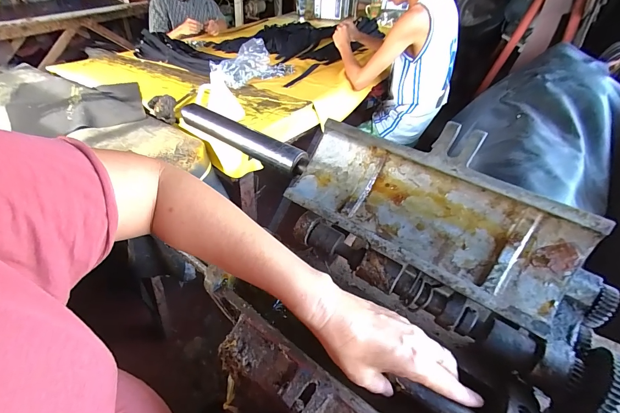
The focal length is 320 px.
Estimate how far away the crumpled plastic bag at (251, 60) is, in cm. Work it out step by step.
Edges: (209, 64), (293, 72)
Physical size ≈ 35.6 cm
Size in pixels = √((293 − 209)² + (72 − 64)²) = 84 px
Distance from the camera = focal length × physical size / size in pixels = 320 × 35.6 / 84 = 135.6 cm
